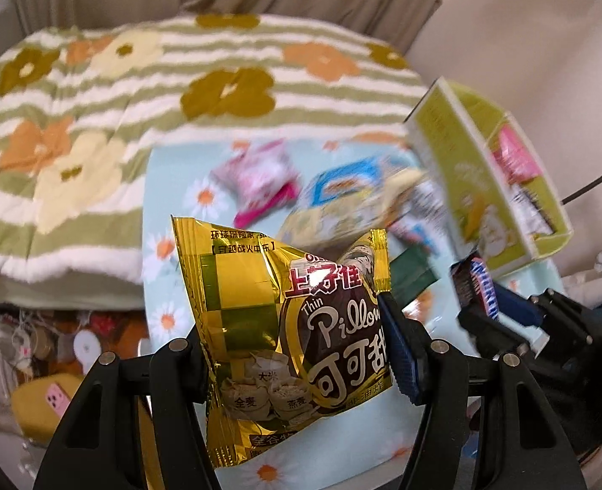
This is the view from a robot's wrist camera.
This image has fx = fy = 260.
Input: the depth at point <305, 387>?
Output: 7.5 centimeters
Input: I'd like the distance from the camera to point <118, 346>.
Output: 68.6 centimeters
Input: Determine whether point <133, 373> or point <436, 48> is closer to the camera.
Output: Point <133, 373>
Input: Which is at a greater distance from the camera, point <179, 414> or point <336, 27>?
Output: Point <336, 27>
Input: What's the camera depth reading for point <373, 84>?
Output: 78.0 centimeters
